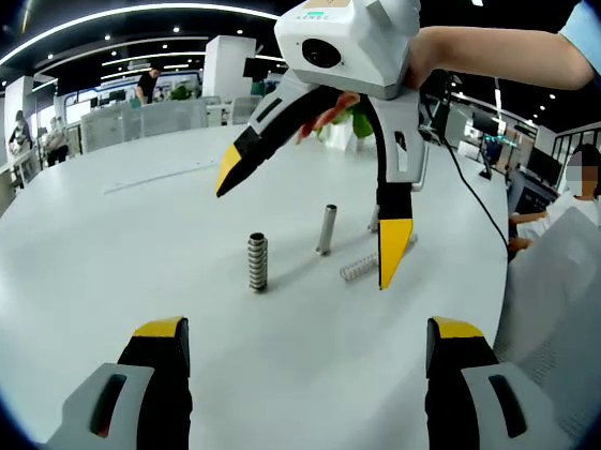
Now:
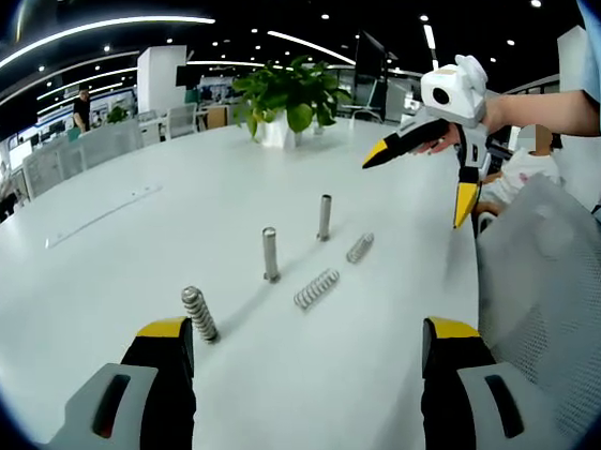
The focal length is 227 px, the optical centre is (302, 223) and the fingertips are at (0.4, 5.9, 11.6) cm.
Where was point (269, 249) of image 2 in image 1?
[327, 224]
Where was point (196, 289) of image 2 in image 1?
[263, 236]
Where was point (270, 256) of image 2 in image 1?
[327, 232]
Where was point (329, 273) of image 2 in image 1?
[375, 257]
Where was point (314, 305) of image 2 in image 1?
[356, 281]
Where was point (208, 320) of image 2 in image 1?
[264, 269]
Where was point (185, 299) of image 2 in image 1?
[252, 241]
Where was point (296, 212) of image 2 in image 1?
[351, 205]
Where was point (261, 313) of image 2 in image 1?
[309, 278]
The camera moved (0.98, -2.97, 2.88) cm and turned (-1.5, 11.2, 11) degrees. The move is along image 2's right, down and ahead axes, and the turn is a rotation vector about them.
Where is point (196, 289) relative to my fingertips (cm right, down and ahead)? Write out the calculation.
Match in image 1: (263, 236)
Lens distortion: too large to triangulate
Estimated depth ≈ 13.4 cm
Right of the camera ≈ -7.0 cm
Down from the camera ≈ 4.4 cm
Offset = (right, down, depth) - fingertips = (-7.0, 4.4, 13.4) - (0.4, 5.9, 11.6) = (-7.4, -1.5, 1.8) cm
Would the fingertips close on that exact spot? no
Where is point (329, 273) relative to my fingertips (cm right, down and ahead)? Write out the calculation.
Match in image 1: (375, 257)
Lens distortion: small
Corrected for the turn = (375, 257) rotated by (1.5, -11.2, -11) degrees = (333, 240)
Shift in y = 240 - 273 = -33 px
Pixels from centre = 240 - 223 = 17 px
Depth = (focal length × move down - pixels from centre × move ahead) / shift = (227 × (-2.97) - 17 × 2.88) / (-33) = (-674.19 - 48.96) / (-33) = -723.15 / (-33) = 21.9 cm
Right of the camera = (x - centre x) × depth / focal length = (329 - 302) × 21.9 / 227 = 2.6 cm
Down from the camera = (y - centre y) × depth / focal length = (273 - 223) × 21.9 / 227 = 4.8 cm
Offset = (right, down, depth) - fingertips = (2.6, 4.8, 21.9) - (0.4, 5.9, 11.6) = (2.2, -1.1, 10.3) cm
Would the fingertips close on that exact spot? no
